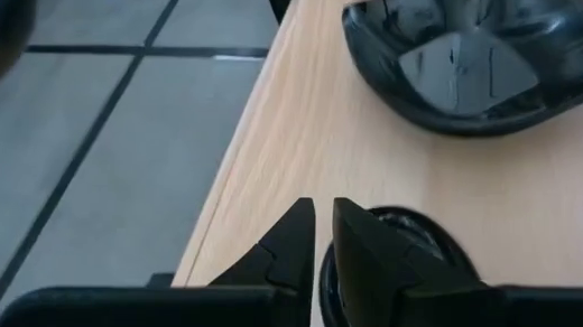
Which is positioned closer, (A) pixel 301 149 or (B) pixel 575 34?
(B) pixel 575 34

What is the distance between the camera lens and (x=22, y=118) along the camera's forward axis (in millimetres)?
2080

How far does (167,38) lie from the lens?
6.715 feet

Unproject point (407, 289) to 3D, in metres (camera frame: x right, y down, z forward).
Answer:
(0.018, 0.020, 0.058)

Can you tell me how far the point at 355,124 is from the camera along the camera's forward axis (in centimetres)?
17.2

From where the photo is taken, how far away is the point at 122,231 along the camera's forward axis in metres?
1.482

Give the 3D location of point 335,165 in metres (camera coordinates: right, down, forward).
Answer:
(0.020, 0.001, 0.165)

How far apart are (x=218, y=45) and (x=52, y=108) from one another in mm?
1038

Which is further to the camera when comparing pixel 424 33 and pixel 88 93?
pixel 88 93

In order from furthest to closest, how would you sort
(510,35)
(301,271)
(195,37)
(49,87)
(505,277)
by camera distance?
(49,87) > (195,37) > (510,35) > (505,277) > (301,271)

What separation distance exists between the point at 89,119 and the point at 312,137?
204.3 cm

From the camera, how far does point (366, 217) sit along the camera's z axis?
0.090 metres

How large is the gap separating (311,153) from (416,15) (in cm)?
7.8

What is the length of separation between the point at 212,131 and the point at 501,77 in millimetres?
1535

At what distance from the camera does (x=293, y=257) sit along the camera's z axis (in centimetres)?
6.9

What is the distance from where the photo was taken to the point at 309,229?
3.31 inches

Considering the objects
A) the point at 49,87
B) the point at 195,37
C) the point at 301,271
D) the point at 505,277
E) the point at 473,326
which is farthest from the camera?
the point at 49,87

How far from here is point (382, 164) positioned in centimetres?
15.9

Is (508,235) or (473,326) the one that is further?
(508,235)

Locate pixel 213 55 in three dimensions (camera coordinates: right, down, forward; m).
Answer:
(-0.404, -0.562, 1.865)

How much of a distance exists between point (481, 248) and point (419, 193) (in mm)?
30

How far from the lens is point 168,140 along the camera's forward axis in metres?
1.654

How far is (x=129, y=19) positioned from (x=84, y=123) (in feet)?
2.622
